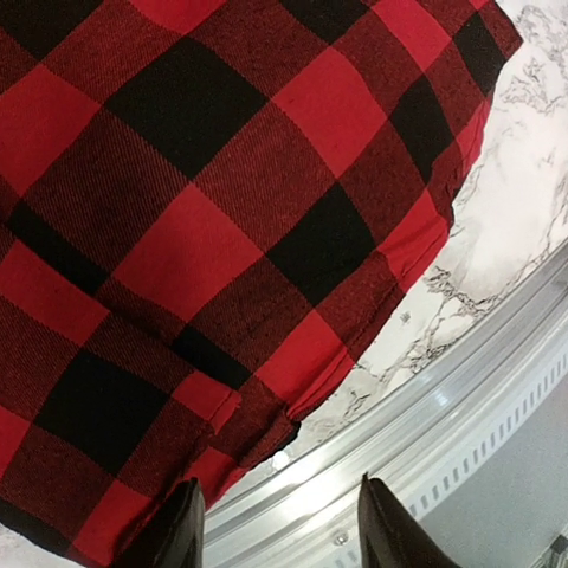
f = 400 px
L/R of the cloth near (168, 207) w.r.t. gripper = Left
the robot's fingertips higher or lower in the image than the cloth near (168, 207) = Lower
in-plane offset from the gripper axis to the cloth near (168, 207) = Left by 0.036 meters / up by 0.060 meters
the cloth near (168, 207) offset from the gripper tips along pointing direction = 0.061 meters
